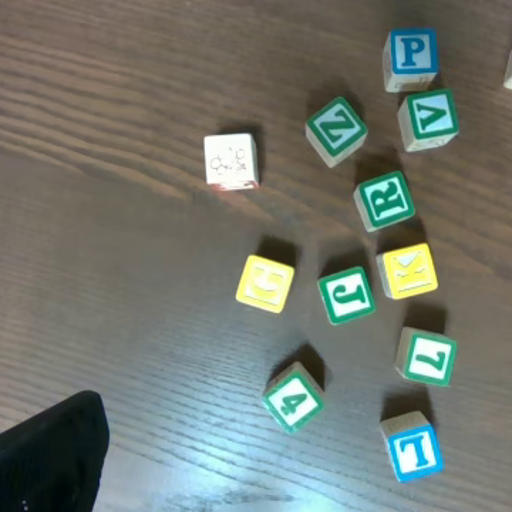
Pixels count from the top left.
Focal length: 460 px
If you widened the canvas to add room next to the wooden block seen at 292,396 on the side away from the cube seen at 410,435, which edge would you extend, left or right?

left

Trimming the picture from its right side, which would disappear sooner: the cube seen at 410,435 or the wooden block seen at 292,396?

the cube

